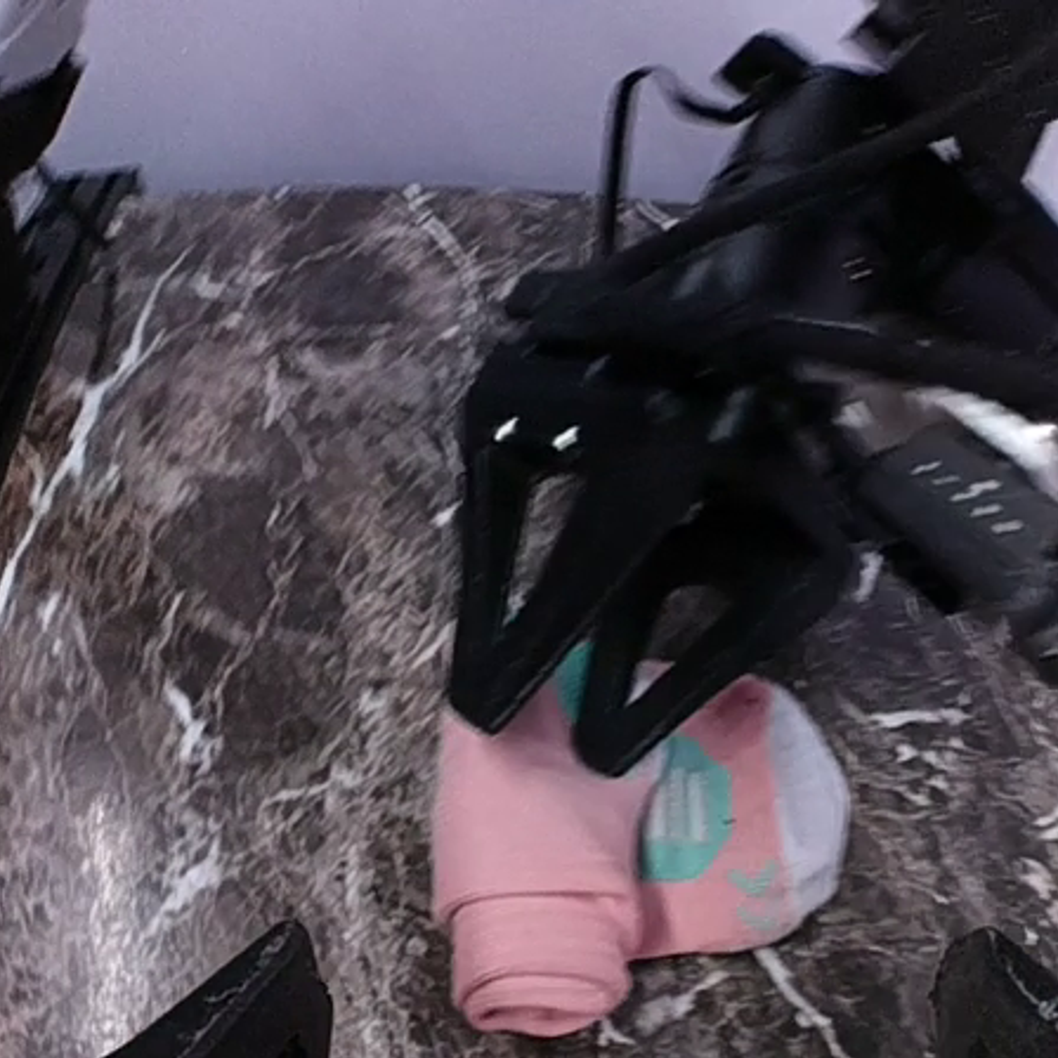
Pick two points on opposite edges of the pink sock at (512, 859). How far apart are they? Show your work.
Real size ≈ 4.6 cm
Opposite edges: (435, 852), (635, 872)
Size in pixels = √((635 − 435)² + (872 − 852)²) = 201 px
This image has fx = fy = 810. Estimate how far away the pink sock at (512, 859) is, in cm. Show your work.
Distance from the camera = focal length × real size / size in pixels = 810 × 4.6 / 201 = 18.5 cm
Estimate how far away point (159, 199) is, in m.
0.410
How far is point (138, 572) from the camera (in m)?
0.233
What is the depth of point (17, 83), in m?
0.194
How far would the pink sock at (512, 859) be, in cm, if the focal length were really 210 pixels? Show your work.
Distance from the camera = focal length × real size / size in pixels = 210 × 4.6 / 201 = 4.8 cm
